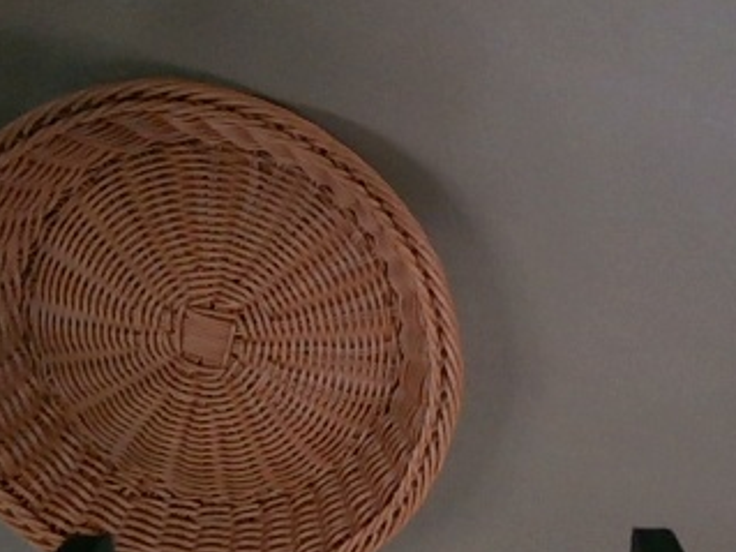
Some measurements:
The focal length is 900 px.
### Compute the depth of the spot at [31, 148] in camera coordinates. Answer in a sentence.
The spot at [31, 148] is at a depth of 0.473 m.

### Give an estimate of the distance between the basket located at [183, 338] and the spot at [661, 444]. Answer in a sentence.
From the basket located at [183, 338] to the spot at [661, 444] it is 0.283 m.

